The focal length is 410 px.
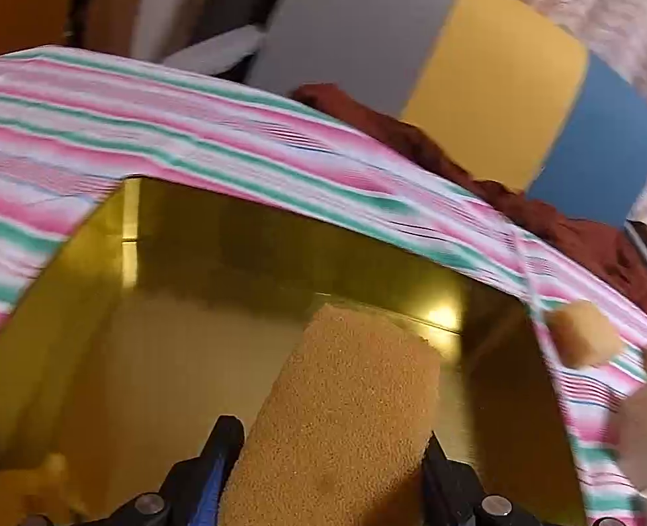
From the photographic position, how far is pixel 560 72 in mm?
826

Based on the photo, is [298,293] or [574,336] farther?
[574,336]

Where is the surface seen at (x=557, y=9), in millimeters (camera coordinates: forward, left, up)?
(879, -674, 776)

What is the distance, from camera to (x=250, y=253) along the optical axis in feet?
0.831

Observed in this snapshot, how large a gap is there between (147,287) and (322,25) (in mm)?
851

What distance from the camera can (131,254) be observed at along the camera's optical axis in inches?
9.39

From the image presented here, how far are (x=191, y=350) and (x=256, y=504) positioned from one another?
138 millimetres

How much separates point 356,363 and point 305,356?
0.014 meters

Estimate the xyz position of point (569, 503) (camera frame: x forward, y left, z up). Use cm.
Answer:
(15.4, -12.9, -11.8)

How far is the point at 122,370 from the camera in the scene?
7.20 inches

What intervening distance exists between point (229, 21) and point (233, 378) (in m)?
1.015

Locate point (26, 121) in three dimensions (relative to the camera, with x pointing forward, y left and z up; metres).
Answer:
(0.310, 0.292, 0.154)

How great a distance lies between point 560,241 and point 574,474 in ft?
1.419

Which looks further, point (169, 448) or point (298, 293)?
point (298, 293)

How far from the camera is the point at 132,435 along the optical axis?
0.161m

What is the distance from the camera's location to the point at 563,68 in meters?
0.822

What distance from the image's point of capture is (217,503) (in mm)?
79

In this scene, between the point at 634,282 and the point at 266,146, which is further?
the point at 634,282

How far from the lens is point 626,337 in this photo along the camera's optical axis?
0.424 metres

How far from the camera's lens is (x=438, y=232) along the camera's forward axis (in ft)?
1.175

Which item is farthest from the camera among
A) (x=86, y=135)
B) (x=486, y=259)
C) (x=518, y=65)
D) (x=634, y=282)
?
(x=518, y=65)

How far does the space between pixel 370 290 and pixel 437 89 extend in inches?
31.22

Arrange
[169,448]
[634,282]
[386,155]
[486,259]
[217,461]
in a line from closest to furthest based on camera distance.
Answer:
[217,461], [169,448], [486,259], [386,155], [634,282]
